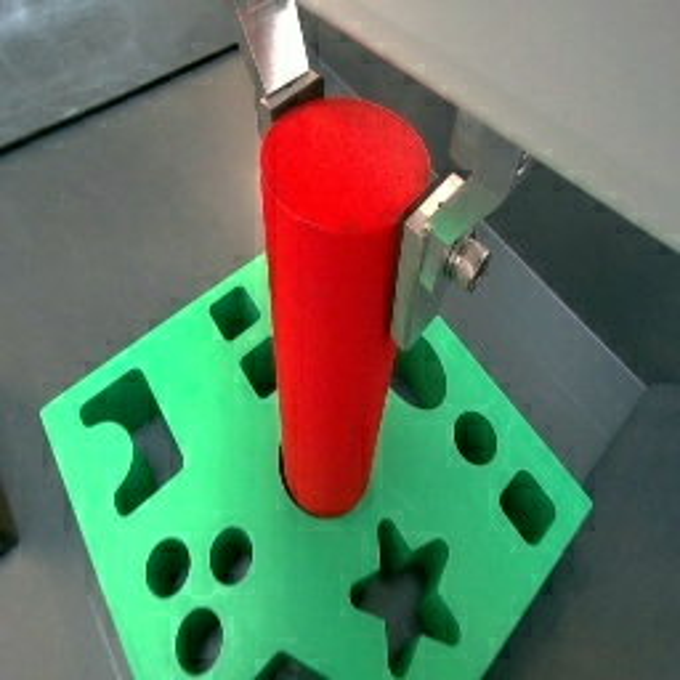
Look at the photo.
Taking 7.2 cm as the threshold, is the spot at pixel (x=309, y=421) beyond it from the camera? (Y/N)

Y

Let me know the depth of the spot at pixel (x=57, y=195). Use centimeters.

37.8 cm

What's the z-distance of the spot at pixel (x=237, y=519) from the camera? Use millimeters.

221 mm

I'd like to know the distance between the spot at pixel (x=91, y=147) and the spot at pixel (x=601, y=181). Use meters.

0.459 m

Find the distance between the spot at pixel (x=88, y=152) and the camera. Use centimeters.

40.4 cm

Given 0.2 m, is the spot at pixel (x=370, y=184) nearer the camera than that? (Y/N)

Y

